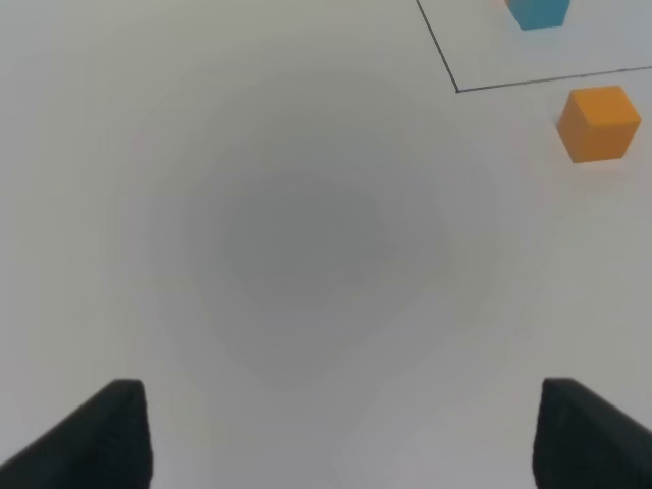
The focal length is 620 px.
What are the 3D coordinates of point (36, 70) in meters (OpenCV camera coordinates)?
(-0.249, -0.147, 0.540)

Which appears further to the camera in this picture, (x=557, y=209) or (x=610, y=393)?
(x=557, y=209)

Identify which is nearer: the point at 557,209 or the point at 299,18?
the point at 557,209

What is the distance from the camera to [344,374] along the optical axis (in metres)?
0.367

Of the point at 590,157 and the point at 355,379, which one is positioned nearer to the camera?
the point at 355,379

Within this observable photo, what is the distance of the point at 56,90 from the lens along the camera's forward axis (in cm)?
52.4

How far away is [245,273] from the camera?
1.347 feet

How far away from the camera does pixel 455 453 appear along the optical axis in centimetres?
33.9

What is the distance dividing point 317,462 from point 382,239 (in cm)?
15.5

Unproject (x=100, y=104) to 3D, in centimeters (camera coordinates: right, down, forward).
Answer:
(-18.4, -11.2, 51.2)

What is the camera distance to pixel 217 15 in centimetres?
58.0

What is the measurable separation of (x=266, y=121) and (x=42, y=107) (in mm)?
185

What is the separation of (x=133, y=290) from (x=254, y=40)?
26.9cm

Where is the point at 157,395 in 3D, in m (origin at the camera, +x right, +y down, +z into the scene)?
(-0.097, 0.090, 0.361)

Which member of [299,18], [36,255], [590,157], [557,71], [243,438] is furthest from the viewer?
[299,18]

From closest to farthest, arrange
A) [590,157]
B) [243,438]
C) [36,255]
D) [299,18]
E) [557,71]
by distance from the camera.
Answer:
[243,438] < [36,255] < [590,157] < [557,71] < [299,18]

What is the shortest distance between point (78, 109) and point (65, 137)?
31 mm

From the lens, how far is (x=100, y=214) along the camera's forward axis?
44.4 cm

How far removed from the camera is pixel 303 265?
41.3 cm

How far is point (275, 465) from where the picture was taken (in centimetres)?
33.7

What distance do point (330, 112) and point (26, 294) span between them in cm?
26.0

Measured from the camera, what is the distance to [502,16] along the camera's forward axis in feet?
1.886

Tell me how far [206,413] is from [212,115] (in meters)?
0.249
